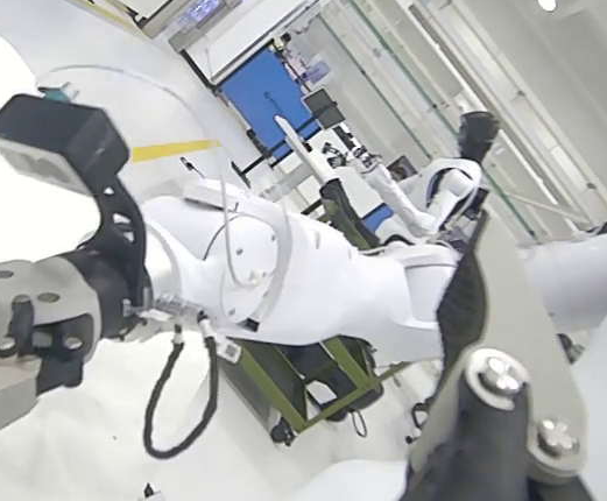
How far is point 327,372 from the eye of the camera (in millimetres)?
2350

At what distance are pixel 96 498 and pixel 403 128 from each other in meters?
5.883

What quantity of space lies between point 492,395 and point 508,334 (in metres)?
0.016

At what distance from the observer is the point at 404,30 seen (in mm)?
5970

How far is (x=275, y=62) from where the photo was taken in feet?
15.317

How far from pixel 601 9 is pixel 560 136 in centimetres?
138.2

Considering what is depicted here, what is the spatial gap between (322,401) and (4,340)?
7.392ft

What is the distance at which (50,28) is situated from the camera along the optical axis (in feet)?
9.677

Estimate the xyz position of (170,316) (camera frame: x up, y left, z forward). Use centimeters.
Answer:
(-4.0, 8.1, 33.7)

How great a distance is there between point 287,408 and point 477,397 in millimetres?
2358

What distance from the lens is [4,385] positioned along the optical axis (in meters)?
0.236

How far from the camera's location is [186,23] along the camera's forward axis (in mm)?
5146

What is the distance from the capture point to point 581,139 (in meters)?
5.935

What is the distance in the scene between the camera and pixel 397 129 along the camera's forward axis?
5993 mm

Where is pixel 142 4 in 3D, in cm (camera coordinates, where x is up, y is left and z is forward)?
(226.1, 145.5, 480.0)

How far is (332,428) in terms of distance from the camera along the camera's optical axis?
309.1cm

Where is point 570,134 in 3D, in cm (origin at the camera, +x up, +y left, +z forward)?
(117.4, -267.7, 592.2)
